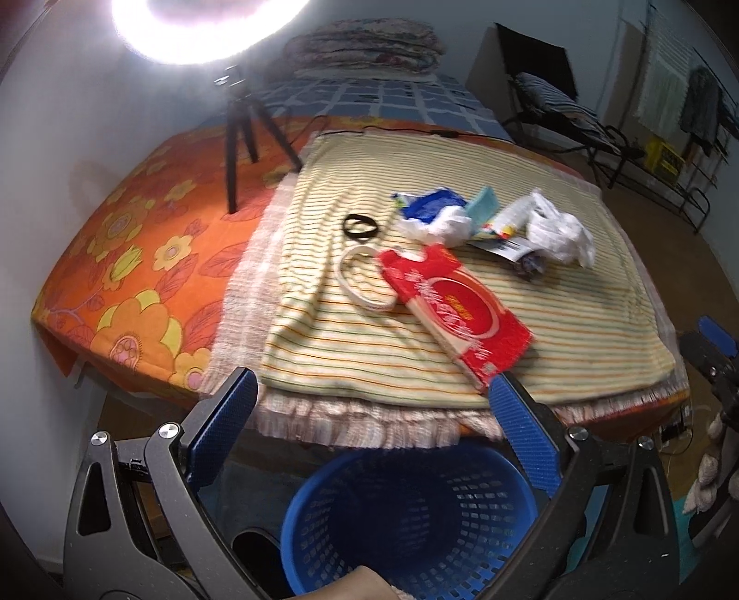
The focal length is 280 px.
### Tell me the distance from the viewpoint to the flat red carton at x=455, y=309. Roughly is fine.
Roughly 24 cm

### With the point at x=547, y=374 as zero, what's the depth of the black tripod at x=232, y=146? Roughly is fine.
Roughly 9 cm

### Give the depth of the striped cloth at x=578, y=323 relative to the camera. Roughly is fine.
Roughly 26 cm

### is the camera less than 60 cm away from the crumpled white plastic bag at x=561, y=231
Yes

